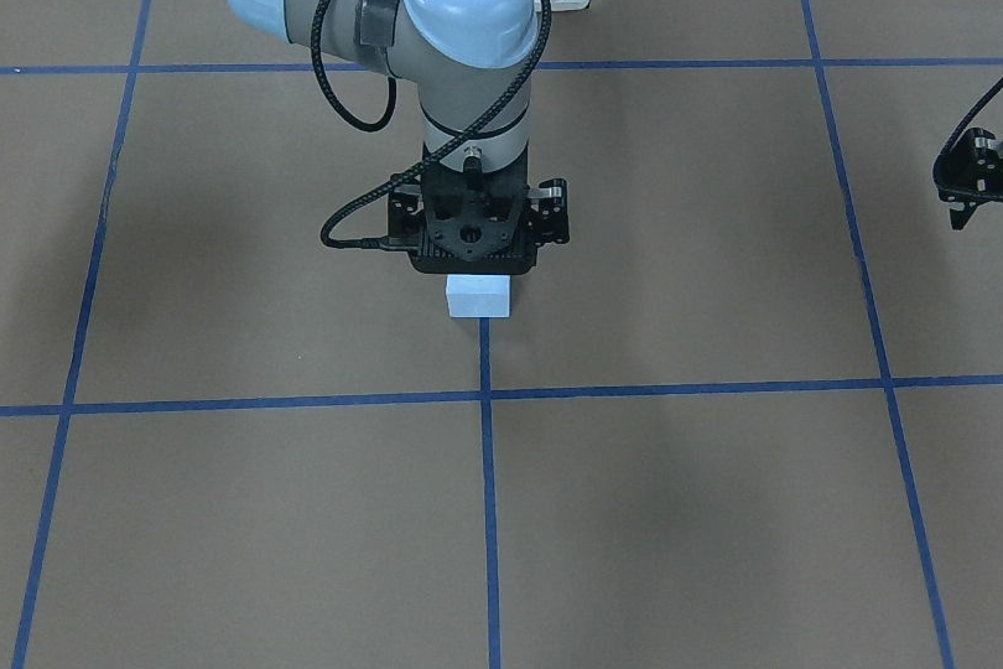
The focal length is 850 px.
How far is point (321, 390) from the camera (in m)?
0.828
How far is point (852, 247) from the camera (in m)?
0.925
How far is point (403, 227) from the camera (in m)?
0.700
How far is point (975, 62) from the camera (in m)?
1.032
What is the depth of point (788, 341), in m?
0.877
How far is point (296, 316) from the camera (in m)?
0.858
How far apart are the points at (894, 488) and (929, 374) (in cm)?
12.9
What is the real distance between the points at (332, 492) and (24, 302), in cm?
37.0
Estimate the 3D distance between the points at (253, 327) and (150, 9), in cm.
43.5
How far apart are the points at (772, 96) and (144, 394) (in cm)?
75.2
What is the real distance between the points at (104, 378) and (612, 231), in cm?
52.6
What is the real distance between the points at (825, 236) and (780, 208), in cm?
5.6
